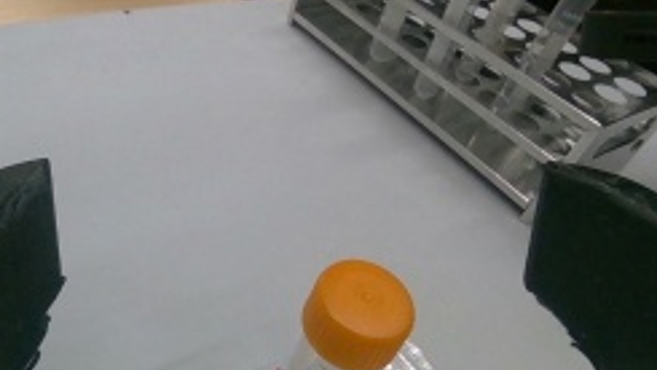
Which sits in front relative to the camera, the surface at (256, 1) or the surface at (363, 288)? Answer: surface at (363, 288)
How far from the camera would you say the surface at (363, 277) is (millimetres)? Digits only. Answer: 123
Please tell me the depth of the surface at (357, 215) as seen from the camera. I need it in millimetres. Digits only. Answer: 326
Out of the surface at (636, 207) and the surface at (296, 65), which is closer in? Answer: surface at (636, 207)
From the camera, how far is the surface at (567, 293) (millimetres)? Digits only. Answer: 102
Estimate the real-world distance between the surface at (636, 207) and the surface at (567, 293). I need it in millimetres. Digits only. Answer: 19
